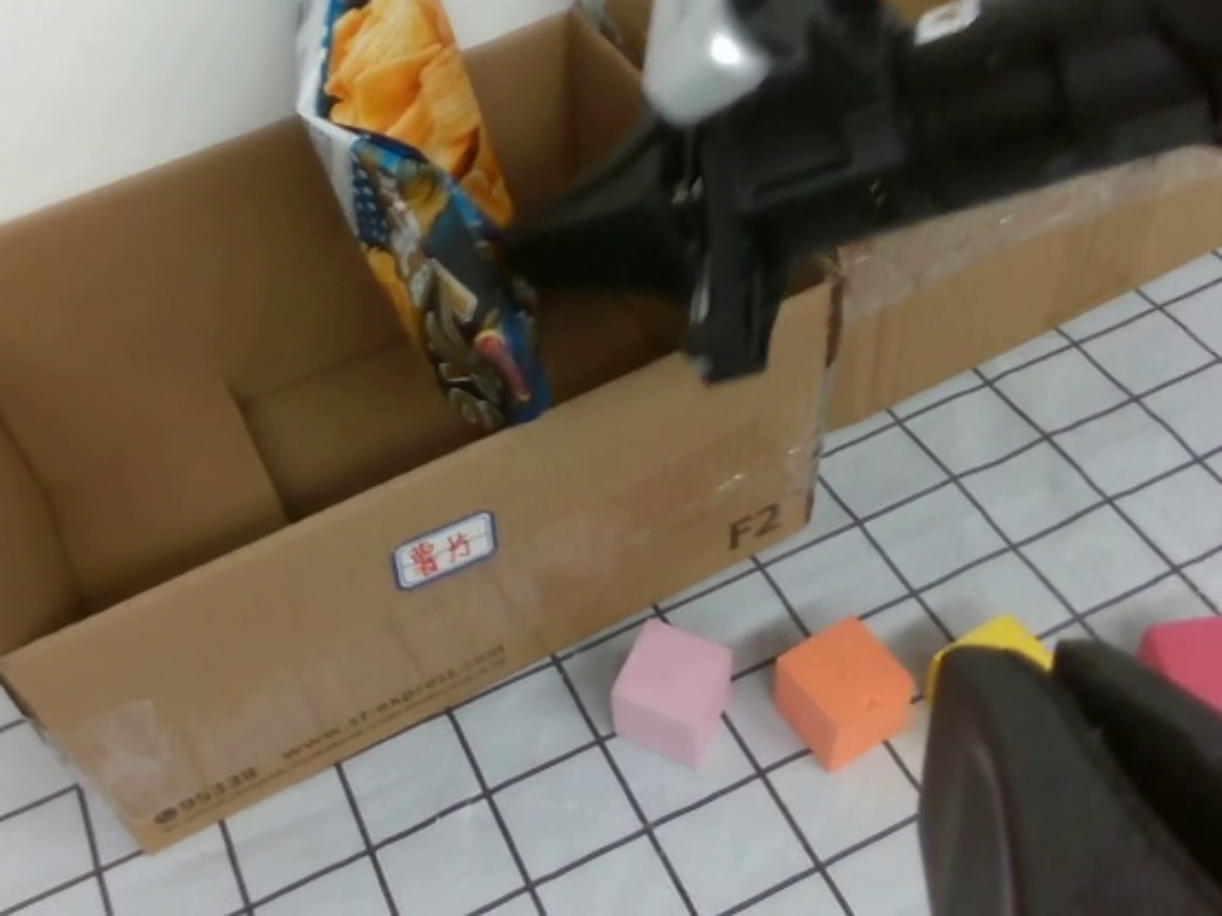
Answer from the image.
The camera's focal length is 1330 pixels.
The physical width of the orange block comes out to 4.7 cm.
From the image, the width of the pink cube at 677,674 is estimated at 4.0 cm.
Measured point to point, the packet at 388,102 and the orange block at 842,690 are 27.5 cm apart.
From where the picture was taken, the packet is about 48.6 cm away.
